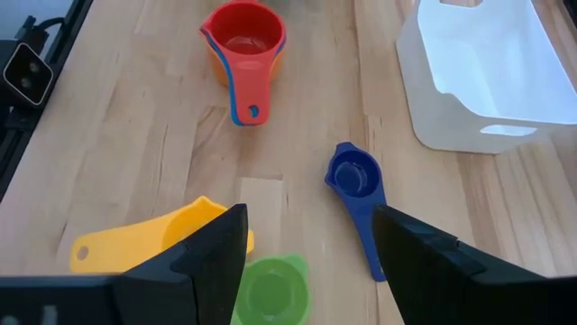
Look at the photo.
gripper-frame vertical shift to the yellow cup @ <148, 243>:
Down by 81 mm
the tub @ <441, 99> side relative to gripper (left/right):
Right
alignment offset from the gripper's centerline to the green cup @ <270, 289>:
Left by 25 mm, down by 124 mm
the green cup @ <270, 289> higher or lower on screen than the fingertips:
Lower
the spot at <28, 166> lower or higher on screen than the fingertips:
Higher
